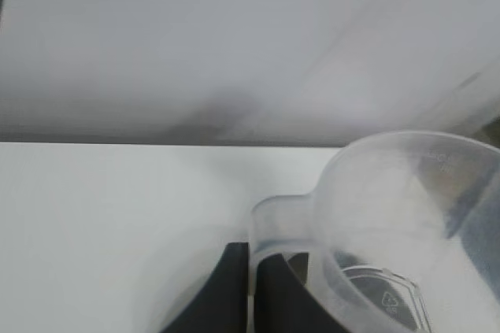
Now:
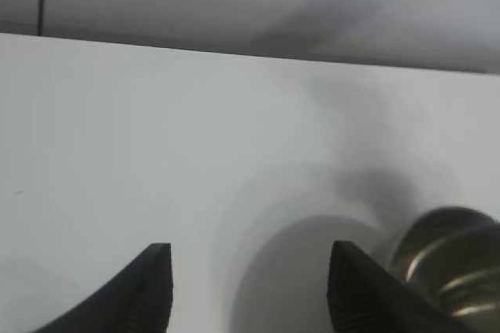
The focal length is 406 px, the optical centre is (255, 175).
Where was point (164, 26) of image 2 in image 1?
[66, 140]
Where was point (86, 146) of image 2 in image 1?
[3, 247]
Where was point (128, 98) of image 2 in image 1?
[38, 202]
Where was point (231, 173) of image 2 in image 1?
[137, 248]
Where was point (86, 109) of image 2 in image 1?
[1, 216]
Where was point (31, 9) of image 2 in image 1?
out of view
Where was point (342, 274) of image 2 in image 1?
on the gripper
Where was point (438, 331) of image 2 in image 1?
on the gripper
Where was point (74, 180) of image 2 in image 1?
out of view
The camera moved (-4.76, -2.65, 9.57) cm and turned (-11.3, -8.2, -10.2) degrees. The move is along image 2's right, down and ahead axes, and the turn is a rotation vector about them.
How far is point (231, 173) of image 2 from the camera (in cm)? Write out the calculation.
In image 1: (137, 248)
Lens distortion: small
With the camera's turn undone = (137, 248) rotated by (11.3, 8.2, 10.2) degrees = (195, 150)
Parallax in x = 195 - 231 = -36 px
Pixels from centre = 195 - 255 = -60 px
Depth = (focal length × move right - pixels from centre × move ahead) / parallax = (406 × (-4.76) - (-60) × 9.57) / (-36) = (-1932.56 - (-574.2)) / (-36) = -1358.36 / (-36) = 37.7 cm
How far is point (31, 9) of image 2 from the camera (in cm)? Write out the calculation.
In image 1: out of view, so can't triangulate
Estimated depth ≈ 35.2 cm
